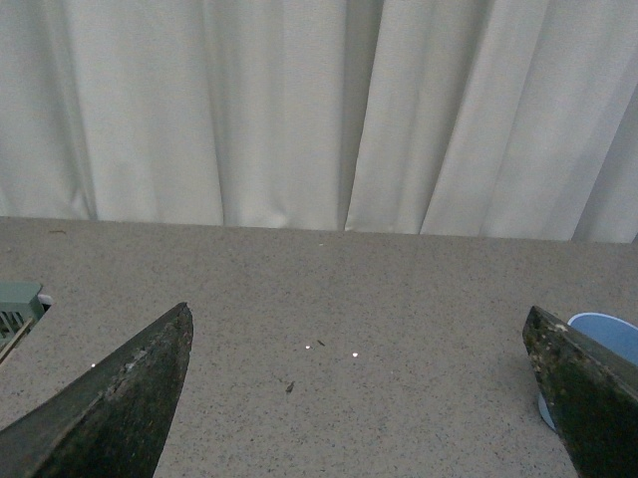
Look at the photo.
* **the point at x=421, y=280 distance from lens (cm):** 56.2
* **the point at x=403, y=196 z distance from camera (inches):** 25.4
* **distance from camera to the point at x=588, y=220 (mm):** 681
